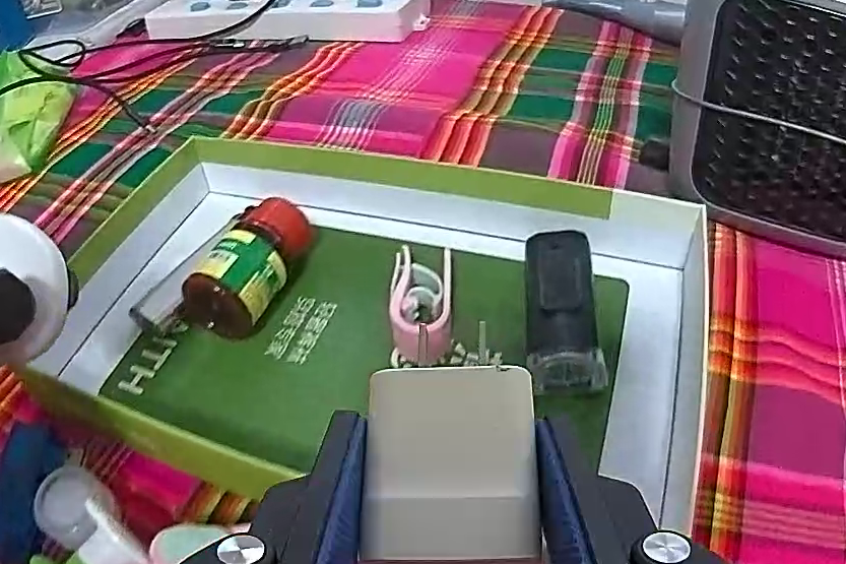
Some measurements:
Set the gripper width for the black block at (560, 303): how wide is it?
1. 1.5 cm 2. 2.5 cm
2
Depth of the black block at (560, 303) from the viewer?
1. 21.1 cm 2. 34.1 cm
1
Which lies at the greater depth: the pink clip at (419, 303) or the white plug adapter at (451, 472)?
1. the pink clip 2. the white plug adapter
1
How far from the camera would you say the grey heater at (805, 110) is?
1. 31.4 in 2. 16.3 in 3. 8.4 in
3
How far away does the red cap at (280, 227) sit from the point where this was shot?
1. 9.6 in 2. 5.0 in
1
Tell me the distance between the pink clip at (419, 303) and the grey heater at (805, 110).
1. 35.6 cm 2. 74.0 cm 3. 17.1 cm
3
